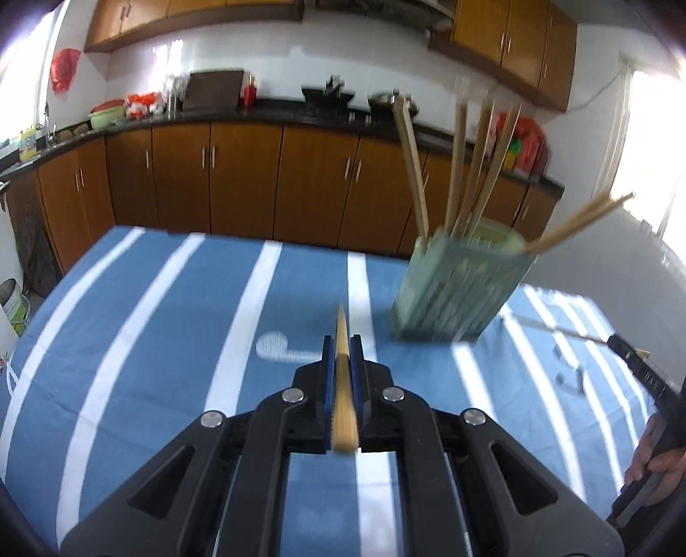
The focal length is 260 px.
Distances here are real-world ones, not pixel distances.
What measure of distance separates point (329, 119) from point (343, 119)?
0.083m

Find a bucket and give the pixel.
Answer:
[15,306]

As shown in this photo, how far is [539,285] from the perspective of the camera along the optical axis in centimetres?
163.3

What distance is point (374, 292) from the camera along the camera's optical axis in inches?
14.39

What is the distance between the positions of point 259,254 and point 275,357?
0.183 metres

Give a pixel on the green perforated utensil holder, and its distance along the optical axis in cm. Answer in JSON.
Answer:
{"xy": [459, 291], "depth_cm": 25.6}

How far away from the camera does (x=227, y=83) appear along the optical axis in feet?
4.177

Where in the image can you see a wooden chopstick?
[343, 386]

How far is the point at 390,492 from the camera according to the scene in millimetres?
161

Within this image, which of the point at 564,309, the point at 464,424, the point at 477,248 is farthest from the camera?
the point at 564,309

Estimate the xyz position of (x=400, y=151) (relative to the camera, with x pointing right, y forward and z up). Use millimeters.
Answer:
(305, 1238, 673)

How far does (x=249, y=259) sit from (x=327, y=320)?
0.154 metres

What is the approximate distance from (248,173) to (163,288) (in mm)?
1138

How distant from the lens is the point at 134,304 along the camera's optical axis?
0.822 ft

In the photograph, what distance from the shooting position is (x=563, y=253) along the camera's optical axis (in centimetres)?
140.6

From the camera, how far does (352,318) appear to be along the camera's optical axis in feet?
1.044

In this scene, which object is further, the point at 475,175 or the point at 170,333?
the point at 170,333

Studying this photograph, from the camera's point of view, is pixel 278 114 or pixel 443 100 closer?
pixel 278 114

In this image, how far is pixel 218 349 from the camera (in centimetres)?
24.2

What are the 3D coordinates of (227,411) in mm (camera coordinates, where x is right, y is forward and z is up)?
(-100, 193, -115)
